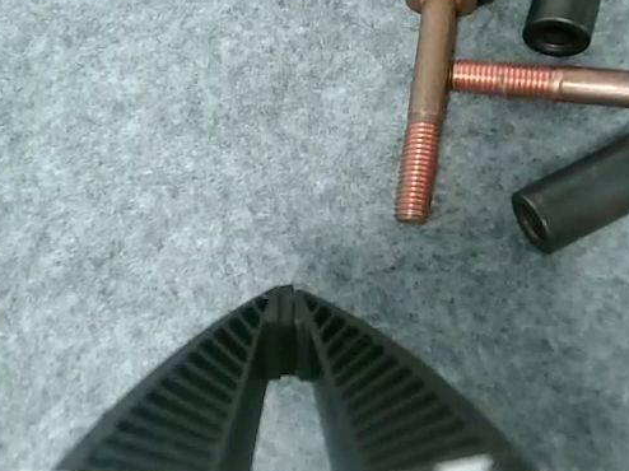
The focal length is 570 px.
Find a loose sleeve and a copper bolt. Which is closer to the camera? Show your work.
Loose sleeve: at (592, 191), depth ≈ 13.8 cm
Copper bolt: at (431, 92), depth ≈ 15.9 cm
Compare the depths: 13.8 < 15.9
Closer to the camera: loose sleeve
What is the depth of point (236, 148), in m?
0.175
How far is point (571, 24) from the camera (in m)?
0.152
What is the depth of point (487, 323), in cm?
15.0
